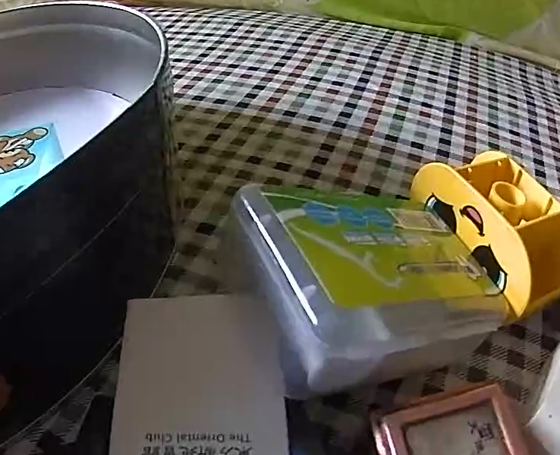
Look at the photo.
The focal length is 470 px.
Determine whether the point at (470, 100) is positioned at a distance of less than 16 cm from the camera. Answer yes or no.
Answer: No.
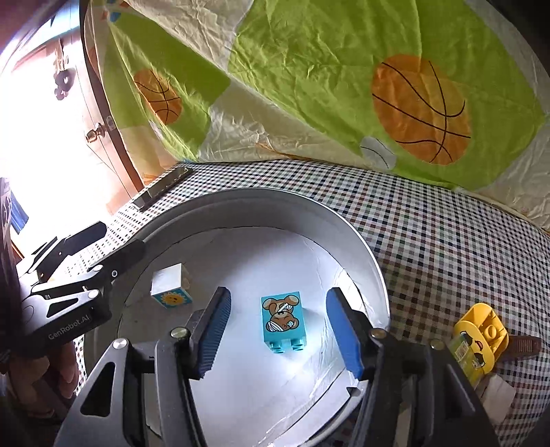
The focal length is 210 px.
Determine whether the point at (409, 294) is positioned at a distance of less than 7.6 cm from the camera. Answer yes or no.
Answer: No.
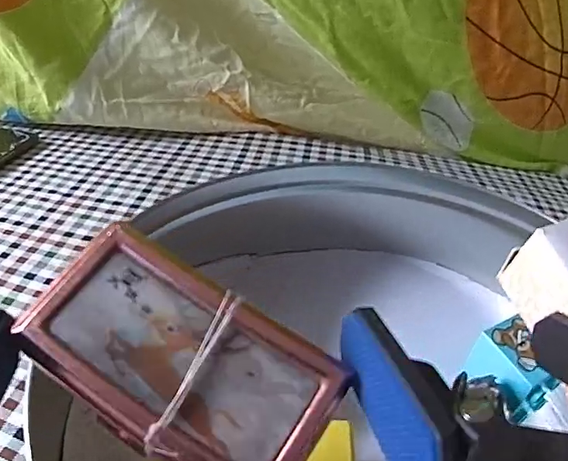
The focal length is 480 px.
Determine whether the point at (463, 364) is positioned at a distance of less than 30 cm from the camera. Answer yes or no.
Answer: Yes.
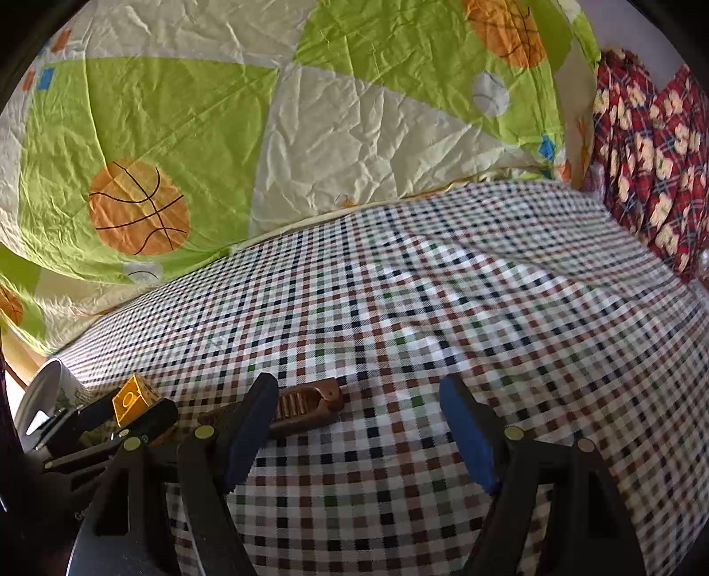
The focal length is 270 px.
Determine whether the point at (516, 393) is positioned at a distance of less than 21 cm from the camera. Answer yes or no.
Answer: Yes.
